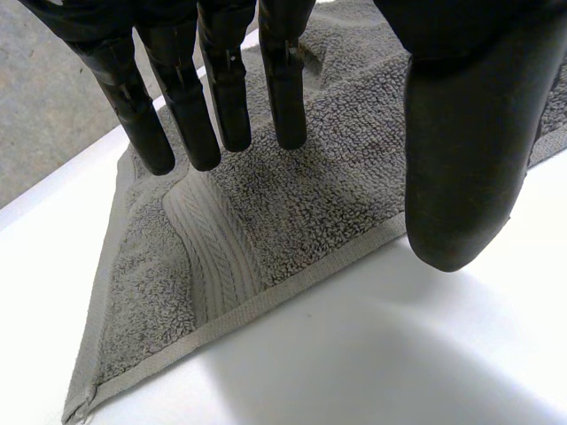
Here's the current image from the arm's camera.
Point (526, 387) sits 0.092 meters from the camera.
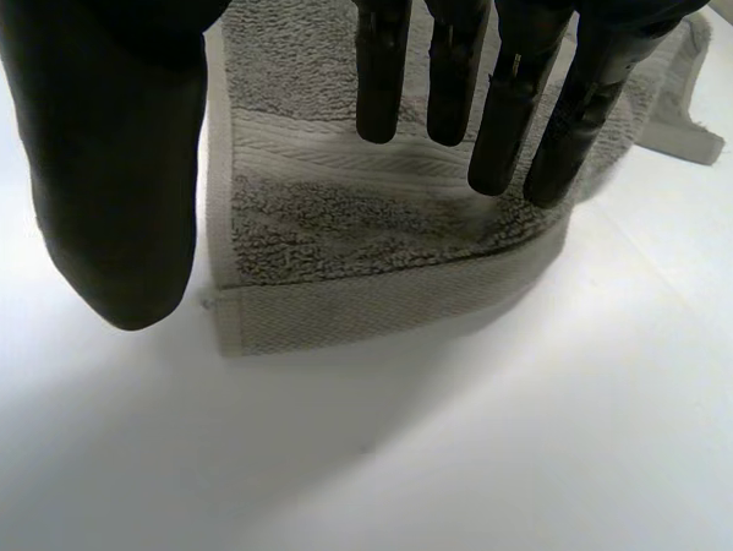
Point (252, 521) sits 0.123 meters from the camera.
